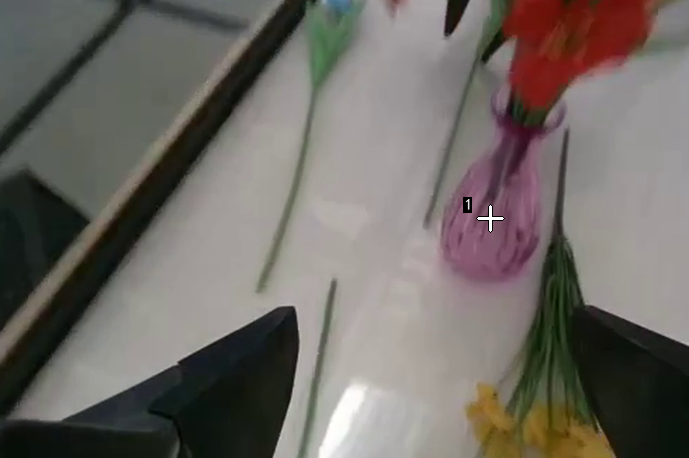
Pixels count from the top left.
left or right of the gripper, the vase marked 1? right
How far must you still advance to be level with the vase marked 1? about 176 millimetres
